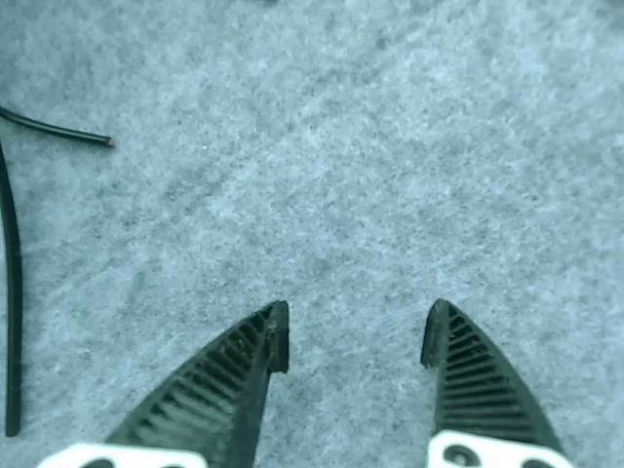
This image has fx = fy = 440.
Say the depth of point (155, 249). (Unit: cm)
14.4 cm
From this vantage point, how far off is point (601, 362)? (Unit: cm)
12.6 cm
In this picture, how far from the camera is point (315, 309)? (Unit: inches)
5.4 in
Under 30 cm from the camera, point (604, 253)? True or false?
true
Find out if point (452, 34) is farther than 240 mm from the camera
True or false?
false
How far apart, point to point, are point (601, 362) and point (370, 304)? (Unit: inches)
2.6 in
